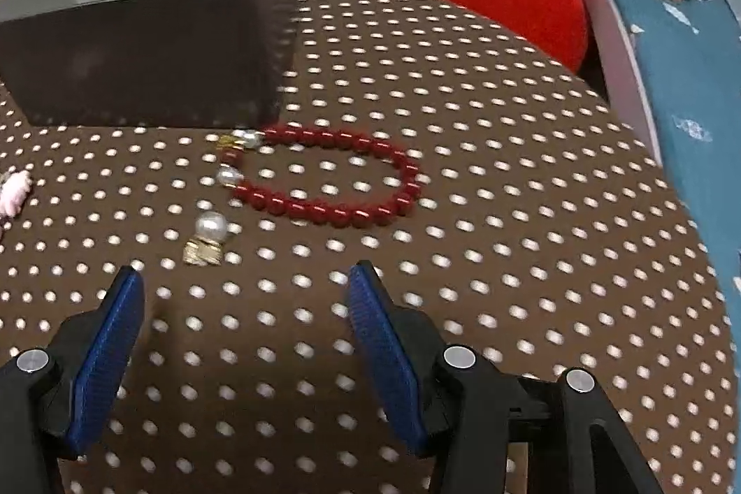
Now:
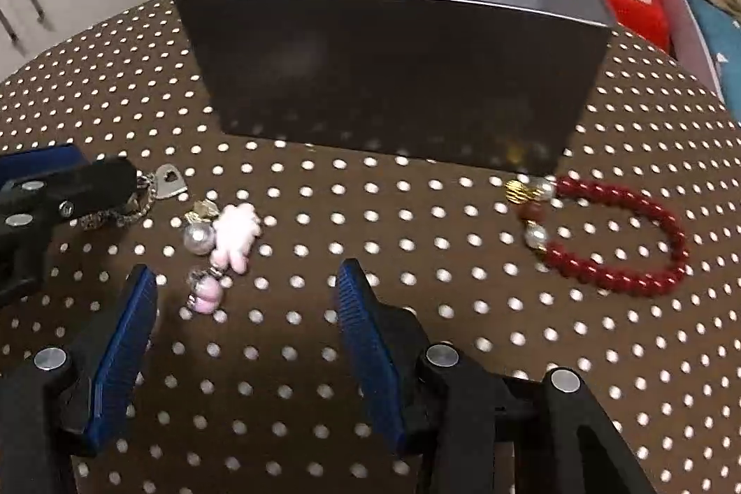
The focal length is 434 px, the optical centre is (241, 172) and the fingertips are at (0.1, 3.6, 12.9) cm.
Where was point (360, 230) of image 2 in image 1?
[95, 183]
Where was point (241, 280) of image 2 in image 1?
[15, 223]
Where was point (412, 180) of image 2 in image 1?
[143, 143]
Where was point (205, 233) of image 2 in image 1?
out of view
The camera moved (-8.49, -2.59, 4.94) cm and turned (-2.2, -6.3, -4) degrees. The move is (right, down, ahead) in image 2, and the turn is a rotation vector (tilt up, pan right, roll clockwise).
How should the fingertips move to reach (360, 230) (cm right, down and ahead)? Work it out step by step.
Same point in image 1: (95, 183)
Lens distortion: small
Corrected for the turn = (95, 183) rotated by (2.2, 6.3, 4) degrees = (147, 158)
Parallax in x = 147 − 360 = -213 px
Pixels from centre = 147 − 241 = -94 px
Depth = (focal length × move right − pixels from centre × move ahead) ÷ parallax = (434 × (-8.49) − (-94) × 4.94) ÷ (-213) = (-3684.66 − (-464.36)) ÷ (-213) = -3220.3 ÷ (-213) = 15.1 cm
Right of the camera ≈ 4.3 cm
Down from the camera ≈ 2.1 cm
From the fingertips = (right, down, depth) − fingertips = (4.3, 2.1, 15.1) − (0.1, 3.6, 12.9) = (4.2, -1.5, 2.2) cm
Between the fingers? no
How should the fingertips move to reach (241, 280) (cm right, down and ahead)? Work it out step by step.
Same point in image 1: (15, 223)
Lens distortion: too large to triangulate
Estimated depth ≈ 14.2 cm
Right of the camera = (x − centre x) × depth ÷ focal length = (241 − 241) × 14.2 ÷ 434 = 0.0 cm
Down from the camera = (y − centre y) × depth ÷ focal length = (280 − 172) × 14.2 ÷ 434 = 3.5 cm
From the fingertips = (right, down, depth) − fingertips = (0.0, 3.5, 14.2) − (0.1, 3.6, 12.9) = (-0.1, -0.1, 1.3) cm
Between the fingers? maybe
